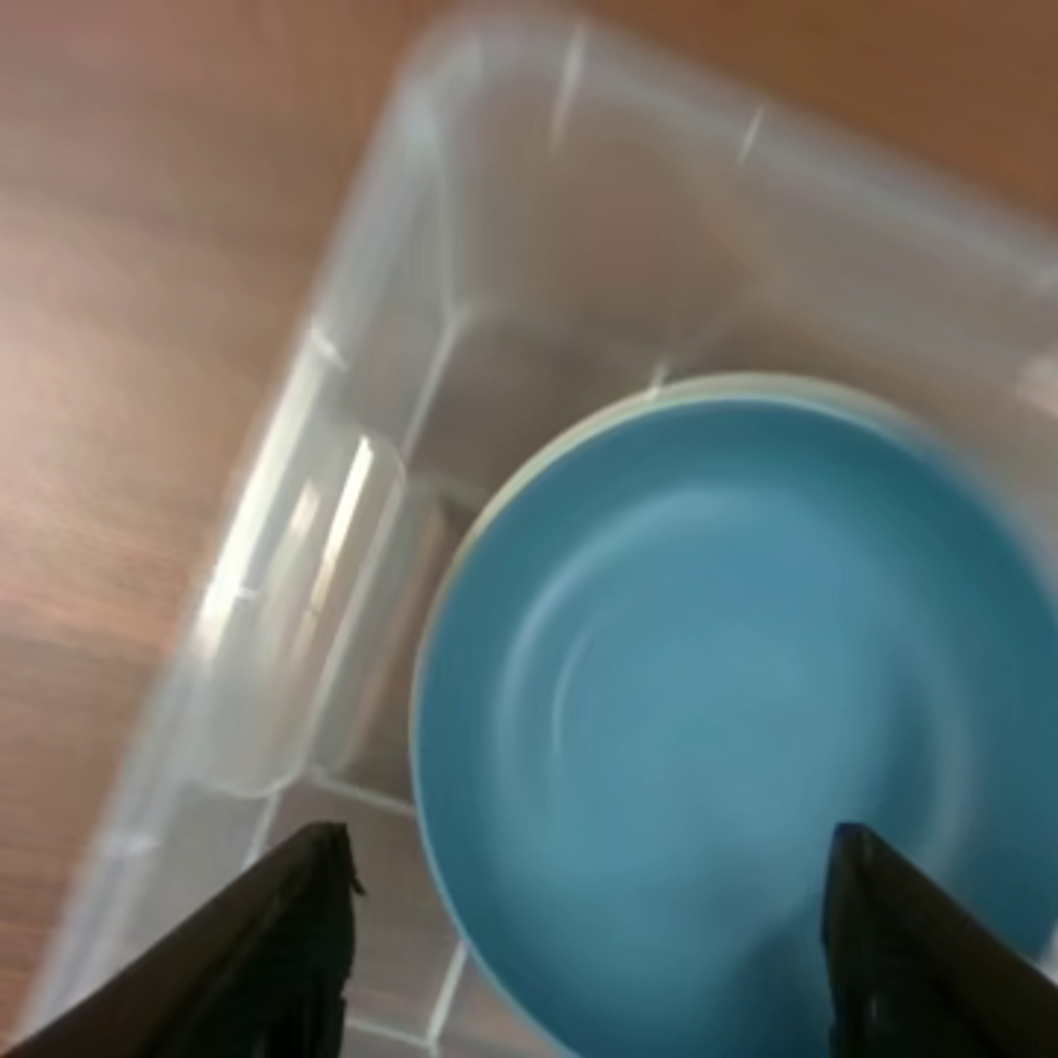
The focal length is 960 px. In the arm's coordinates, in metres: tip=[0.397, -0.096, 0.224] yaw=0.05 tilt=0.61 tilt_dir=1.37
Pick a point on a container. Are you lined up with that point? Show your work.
Container: at (624, 233)
Where the gripper would land if lowered straight down: (475, 729)
Error right in the image ≈ 0.034 m
Error up in the image ≈ 0.137 m
Image right, in the arm's axes = (cos(yaw), sin(yaw)) = (cos(0.05), sin(0.05)) = (0.999, 0.050)
Image up, in the arm's axes = (-sin(yaw), cos(yaw)) = (-0.050, 0.999)
Move = error right * image right + error up * image up = 0.034 * (0.999, 0.050) + 0.137 * (-0.050, 0.999) = (0.027, 0.139) m
New position = tip + move = (0.397, -0.096) + (0.027, 0.139) = (0.424, 0.043) m
Distance to move = sqrt(0.027^2 + 0.139^2) = 0.142 m
Lined up (within 0.02 m)? 0.142 >= 0.02, so no
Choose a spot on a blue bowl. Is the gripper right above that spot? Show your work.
Blue bowl: at (753, 656)
Where the gripper would land if lowered straight down: (475, 729)
Error right in the image ≈ 0.094 m
Error up in the image ≈ 0.023 m
Image right, in the arm's axes = (cos(yaw), sin(yaw)) = (cos(0.05), sin(0.05)) = (0.999, 0.050)
Image up, in the arm's axes = (-sin(yaw), cos(yaw)) = (-0.050, 0.999)
Move = error right * image right + error up * image up = 0.094 * (0.999, 0.050) + 0.023 * (-0.050, 0.999) = (0.093, 0.028) m
New position = tip + move = (0.397, -0.096) + (0.093, 0.028) = (0.490, -0.068) m
Distance to move = sqrt(0.093^2 + 0.028^2) = 0.097 m
Lined up (within 0.02 m)? 0.097 >= 0.02, so no
